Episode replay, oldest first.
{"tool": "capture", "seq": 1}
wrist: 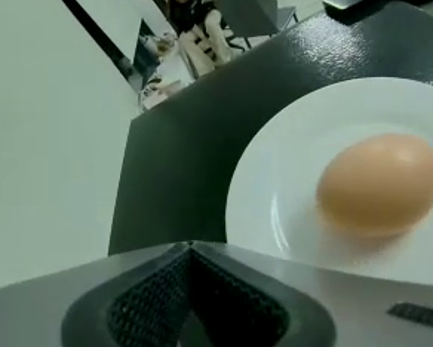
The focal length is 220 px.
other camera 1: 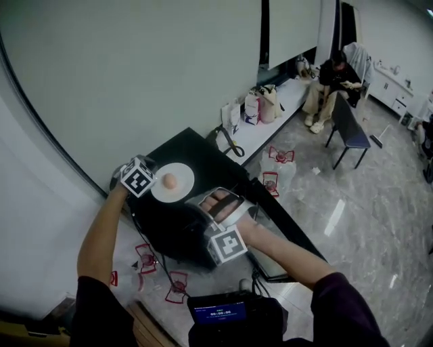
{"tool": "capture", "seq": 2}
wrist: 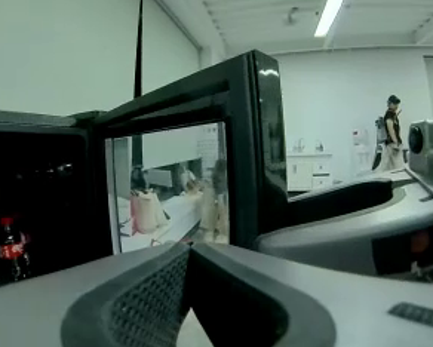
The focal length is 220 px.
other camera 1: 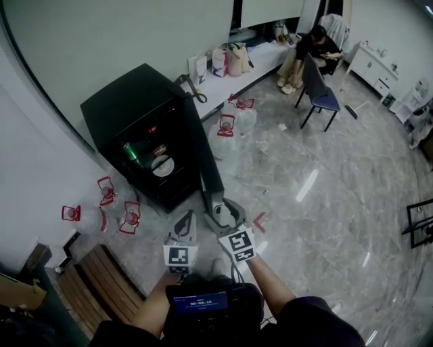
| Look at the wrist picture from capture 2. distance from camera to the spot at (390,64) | 383.1 cm |
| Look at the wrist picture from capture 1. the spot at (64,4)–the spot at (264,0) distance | 128.9 cm |
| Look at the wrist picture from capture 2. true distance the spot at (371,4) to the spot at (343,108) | 201.3 cm |
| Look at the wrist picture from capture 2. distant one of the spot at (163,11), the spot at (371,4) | The spot at (371,4) |
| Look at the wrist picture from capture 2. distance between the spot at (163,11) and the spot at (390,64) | 470.0 cm |
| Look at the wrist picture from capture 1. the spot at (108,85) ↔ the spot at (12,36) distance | 62.9 cm |
